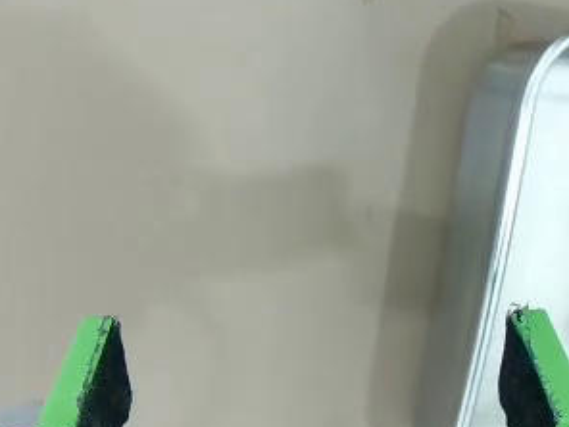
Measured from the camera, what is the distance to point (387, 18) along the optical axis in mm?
229

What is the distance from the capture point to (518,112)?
19.0 centimetres

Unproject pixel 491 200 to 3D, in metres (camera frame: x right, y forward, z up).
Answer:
(0.063, 0.207, 0.003)

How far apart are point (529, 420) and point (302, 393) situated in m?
0.150

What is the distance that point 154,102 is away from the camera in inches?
8.72

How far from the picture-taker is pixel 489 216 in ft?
0.684

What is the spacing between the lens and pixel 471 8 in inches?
9.19

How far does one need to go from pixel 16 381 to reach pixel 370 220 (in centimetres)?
14.1

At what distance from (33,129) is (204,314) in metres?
0.086

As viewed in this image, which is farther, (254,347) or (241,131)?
(254,347)

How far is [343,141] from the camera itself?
237 mm

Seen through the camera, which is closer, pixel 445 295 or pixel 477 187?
pixel 477 187

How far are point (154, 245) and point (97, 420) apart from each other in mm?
121

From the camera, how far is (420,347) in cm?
26.4

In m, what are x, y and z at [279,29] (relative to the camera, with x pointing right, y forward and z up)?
(-0.002, 0.223, 0.060)

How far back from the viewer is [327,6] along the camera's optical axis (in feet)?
0.735

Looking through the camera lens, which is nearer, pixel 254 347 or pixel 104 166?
pixel 104 166

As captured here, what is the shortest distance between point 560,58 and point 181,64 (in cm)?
13.9

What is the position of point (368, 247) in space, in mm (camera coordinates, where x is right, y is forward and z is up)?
(30, 249, -12)

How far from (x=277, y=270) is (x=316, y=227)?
2.0cm

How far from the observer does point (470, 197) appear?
23.0 centimetres
